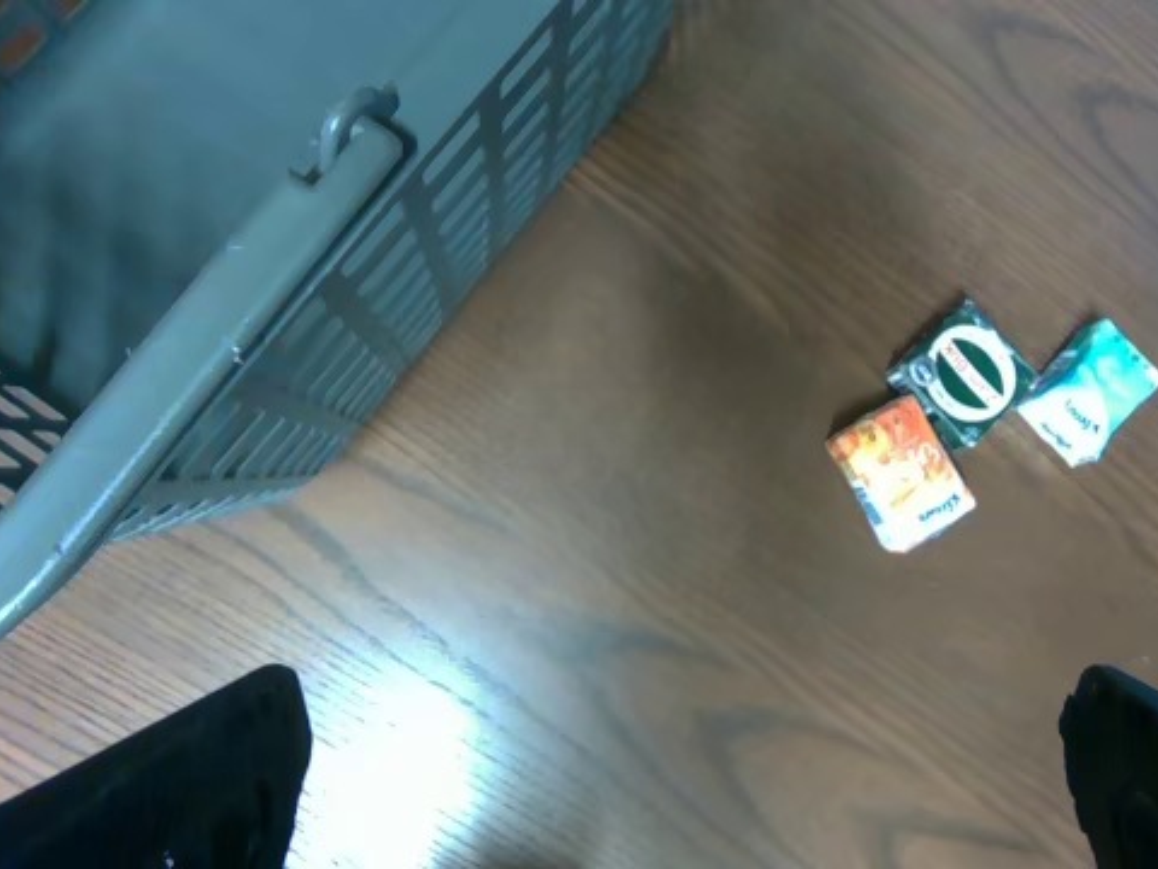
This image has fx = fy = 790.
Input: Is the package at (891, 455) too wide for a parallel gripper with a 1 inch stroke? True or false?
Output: true
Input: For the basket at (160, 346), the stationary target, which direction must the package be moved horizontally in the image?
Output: left
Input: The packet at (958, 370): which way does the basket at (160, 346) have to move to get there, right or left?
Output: right
